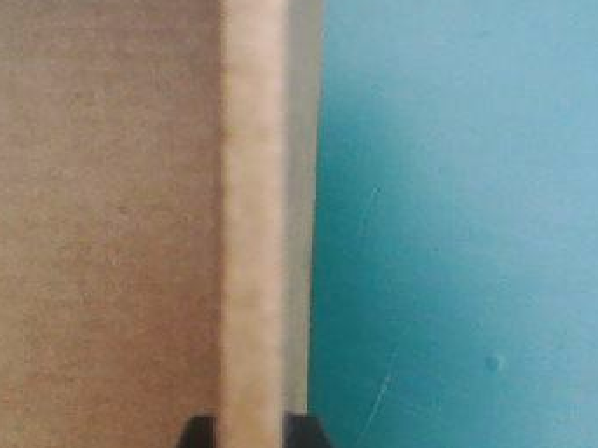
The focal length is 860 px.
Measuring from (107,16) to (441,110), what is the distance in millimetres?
159

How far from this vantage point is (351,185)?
0.29 meters

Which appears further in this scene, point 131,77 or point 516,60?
point 516,60

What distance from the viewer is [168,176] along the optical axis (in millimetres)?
152

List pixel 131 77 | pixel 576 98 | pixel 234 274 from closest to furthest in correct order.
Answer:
pixel 234 274
pixel 131 77
pixel 576 98

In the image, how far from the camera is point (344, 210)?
289 mm

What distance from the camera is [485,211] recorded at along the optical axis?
0.28 m

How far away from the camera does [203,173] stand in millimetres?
152

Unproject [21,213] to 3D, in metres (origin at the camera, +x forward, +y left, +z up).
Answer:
(0.153, 0.050, 0.002)

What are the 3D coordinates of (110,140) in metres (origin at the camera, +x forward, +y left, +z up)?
(0.150, 0.033, 0.015)

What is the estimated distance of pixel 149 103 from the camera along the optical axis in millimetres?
149

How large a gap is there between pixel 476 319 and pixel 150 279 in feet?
0.50

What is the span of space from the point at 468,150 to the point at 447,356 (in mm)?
67

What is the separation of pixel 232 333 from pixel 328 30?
23.3cm

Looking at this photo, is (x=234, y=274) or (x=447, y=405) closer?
(x=234, y=274)

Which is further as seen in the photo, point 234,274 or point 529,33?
point 529,33

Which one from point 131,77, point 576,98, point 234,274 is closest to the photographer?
point 234,274

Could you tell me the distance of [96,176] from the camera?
151mm

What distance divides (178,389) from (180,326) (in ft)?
0.04

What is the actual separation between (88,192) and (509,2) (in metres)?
0.18

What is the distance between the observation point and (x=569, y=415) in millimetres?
276

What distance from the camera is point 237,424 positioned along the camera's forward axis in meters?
0.07

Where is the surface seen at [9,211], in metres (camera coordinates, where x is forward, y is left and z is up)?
(0.153, 0.052, 0.002)
